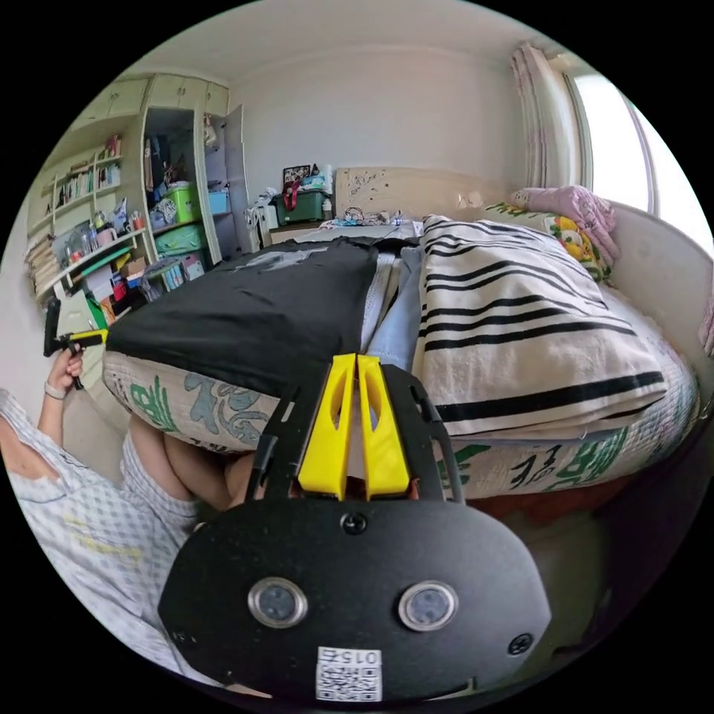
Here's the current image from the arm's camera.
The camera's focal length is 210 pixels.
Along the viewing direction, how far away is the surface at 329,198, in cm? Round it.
201cm
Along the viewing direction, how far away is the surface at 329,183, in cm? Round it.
191cm
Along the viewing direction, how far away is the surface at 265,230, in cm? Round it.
196cm
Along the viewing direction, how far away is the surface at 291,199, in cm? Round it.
185cm
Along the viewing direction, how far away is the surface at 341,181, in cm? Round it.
191cm
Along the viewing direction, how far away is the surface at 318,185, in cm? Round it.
180cm
